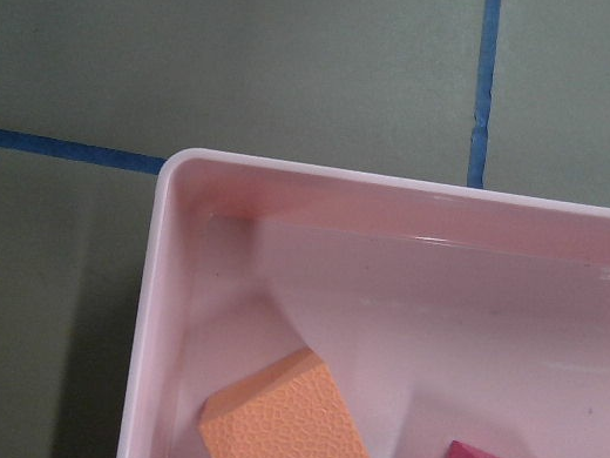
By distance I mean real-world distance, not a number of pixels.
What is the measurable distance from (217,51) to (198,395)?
0.197 metres

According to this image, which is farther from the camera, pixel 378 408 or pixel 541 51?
pixel 541 51

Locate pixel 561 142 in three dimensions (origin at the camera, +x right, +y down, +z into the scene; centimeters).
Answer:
(15.8, -5.3, 34.2)

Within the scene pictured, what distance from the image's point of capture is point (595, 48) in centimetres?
35.2

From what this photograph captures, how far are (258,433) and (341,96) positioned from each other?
195 millimetres

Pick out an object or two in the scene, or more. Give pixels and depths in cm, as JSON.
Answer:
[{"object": "orange block", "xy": [290, 433], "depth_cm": 24.1}]

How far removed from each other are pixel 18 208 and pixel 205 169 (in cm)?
14.0

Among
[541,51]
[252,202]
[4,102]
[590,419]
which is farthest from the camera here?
[541,51]

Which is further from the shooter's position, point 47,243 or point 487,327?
point 487,327

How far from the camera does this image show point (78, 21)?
0.311 m

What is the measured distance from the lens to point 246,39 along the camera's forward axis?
0.323 meters

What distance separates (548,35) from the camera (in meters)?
0.349

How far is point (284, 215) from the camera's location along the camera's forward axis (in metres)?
0.297

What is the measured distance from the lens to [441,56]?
33.8cm

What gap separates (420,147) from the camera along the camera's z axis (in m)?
0.330

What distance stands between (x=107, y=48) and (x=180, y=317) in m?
0.162

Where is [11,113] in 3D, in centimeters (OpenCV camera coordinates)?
(-16.6, -6.5, 30.1)

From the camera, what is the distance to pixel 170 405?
0.903 ft
